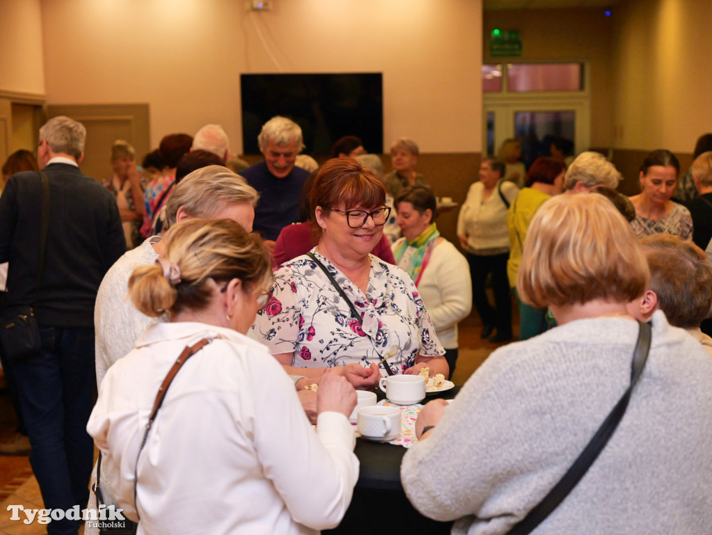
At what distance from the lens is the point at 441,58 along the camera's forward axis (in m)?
7.93

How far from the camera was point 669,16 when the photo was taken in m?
7.85

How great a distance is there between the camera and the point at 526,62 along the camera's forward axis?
10.6 metres

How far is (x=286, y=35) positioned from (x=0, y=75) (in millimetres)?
2944

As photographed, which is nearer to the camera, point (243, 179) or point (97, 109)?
point (243, 179)

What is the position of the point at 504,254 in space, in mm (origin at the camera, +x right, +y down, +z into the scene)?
(1454, -123, 6961)

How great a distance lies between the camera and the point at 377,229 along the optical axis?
7.98ft

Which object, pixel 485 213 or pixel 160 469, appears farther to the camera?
pixel 485 213

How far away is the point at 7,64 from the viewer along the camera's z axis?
23.0 ft

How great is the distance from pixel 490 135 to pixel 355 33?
356 centimetres

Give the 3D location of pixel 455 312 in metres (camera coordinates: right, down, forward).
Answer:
(0.52, 0.23, 3.67)

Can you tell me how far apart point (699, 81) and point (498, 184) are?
2.24 metres

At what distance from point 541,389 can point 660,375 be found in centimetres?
21

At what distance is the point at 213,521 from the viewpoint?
4.37ft

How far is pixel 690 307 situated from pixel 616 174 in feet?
7.82

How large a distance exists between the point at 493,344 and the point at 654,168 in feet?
10.1

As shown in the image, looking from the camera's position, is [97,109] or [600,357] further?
[97,109]

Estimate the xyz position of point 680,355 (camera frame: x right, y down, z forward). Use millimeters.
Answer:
(592, 160, 1297)

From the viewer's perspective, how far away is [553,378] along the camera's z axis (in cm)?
124

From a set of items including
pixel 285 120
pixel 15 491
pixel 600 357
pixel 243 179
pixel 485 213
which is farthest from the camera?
pixel 485 213

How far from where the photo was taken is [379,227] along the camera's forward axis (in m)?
2.43

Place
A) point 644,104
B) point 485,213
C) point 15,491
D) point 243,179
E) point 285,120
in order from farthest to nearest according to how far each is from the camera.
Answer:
1. point 644,104
2. point 485,213
3. point 285,120
4. point 15,491
5. point 243,179

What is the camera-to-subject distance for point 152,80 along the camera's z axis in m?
7.95
